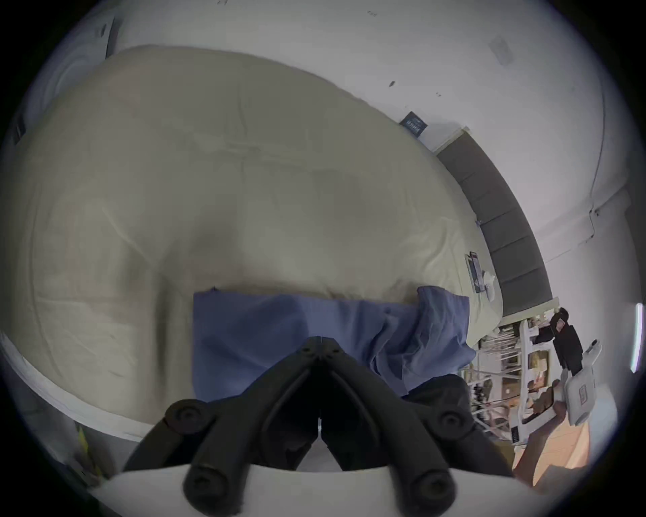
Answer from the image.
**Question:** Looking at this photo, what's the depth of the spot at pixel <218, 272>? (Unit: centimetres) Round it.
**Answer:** 16

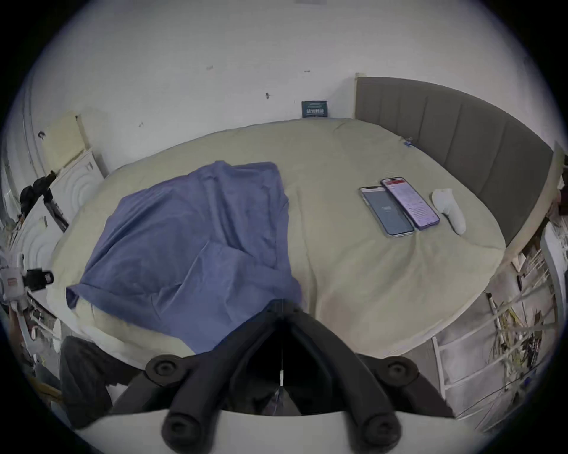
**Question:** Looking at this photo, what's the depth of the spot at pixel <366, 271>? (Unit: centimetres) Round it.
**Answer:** 23

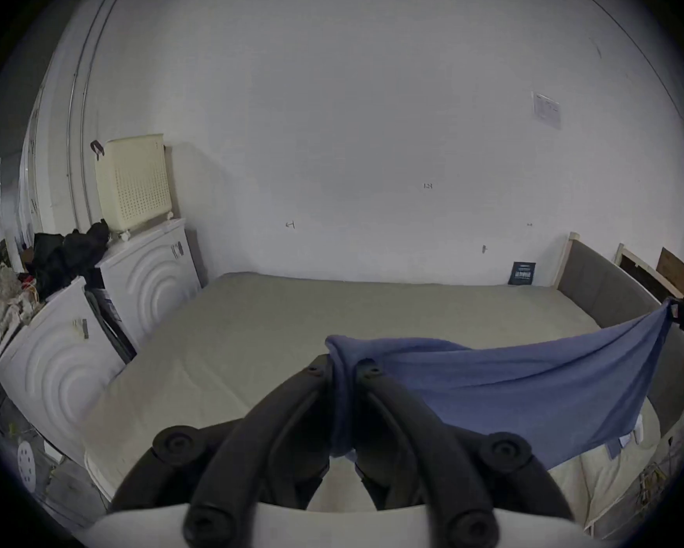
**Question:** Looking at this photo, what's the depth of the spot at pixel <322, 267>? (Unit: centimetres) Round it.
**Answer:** 111

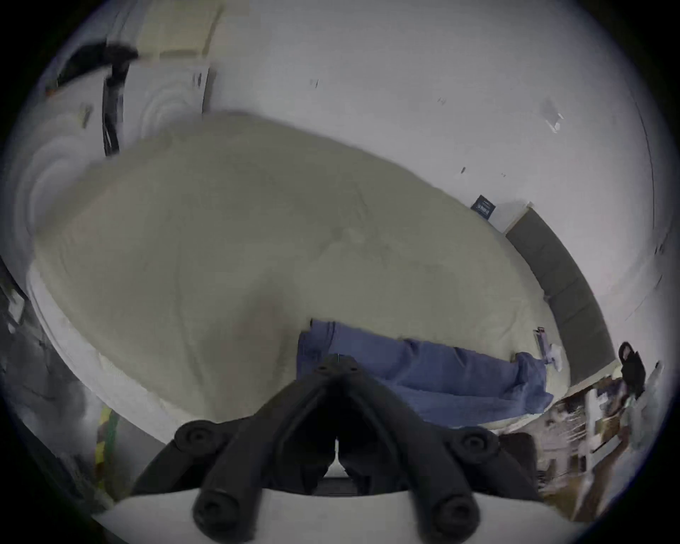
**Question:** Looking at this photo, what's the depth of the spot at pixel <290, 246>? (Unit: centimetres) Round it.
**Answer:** 30

